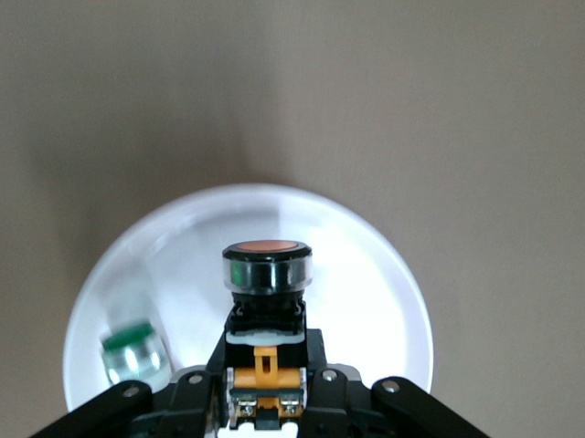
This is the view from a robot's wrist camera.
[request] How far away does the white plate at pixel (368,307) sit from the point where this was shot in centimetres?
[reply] Estimated at 19.0 cm.
